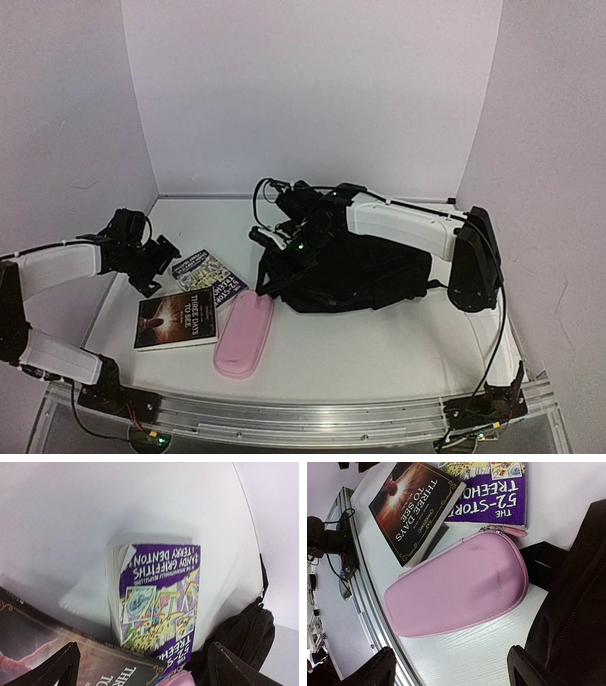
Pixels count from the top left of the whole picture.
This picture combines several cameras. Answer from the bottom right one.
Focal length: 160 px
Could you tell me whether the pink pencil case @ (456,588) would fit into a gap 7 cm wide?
Nope
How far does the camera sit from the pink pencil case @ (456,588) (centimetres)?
Around 17.8 cm
